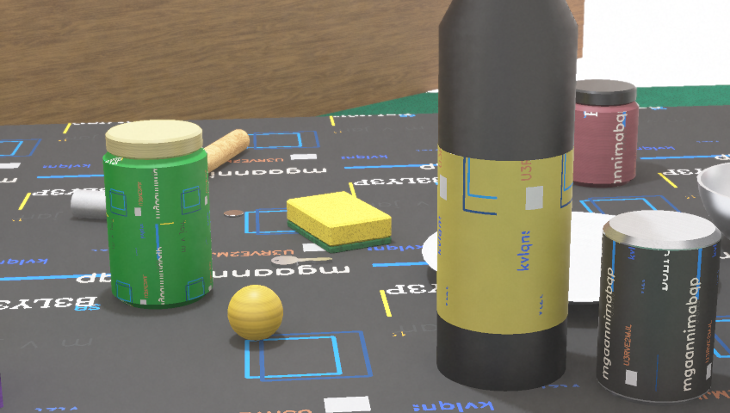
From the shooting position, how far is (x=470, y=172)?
2.702ft

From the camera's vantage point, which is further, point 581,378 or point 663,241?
point 581,378

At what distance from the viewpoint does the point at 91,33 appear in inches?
171.81

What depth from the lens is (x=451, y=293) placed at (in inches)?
33.76

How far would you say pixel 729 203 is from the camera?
107.1 centimetres

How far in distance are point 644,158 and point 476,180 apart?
66.1 cm

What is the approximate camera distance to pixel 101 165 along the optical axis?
1432mm

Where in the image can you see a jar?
(605, 132)

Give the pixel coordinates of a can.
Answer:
(658,306)

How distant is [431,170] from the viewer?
4.586 feet

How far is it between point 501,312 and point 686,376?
0.122 m

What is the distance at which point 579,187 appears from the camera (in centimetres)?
133.0

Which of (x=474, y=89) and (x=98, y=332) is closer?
(x=474, y=89)

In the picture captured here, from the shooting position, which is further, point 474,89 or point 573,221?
point 573,221

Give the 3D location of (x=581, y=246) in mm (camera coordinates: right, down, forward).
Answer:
(187, 35, 1132)

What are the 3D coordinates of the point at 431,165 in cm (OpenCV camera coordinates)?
(7.2, -4.4, 141.9)

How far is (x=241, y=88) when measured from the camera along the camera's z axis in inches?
191.78

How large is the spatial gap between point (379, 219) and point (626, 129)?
311 mm

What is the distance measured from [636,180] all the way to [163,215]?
0.570 metres
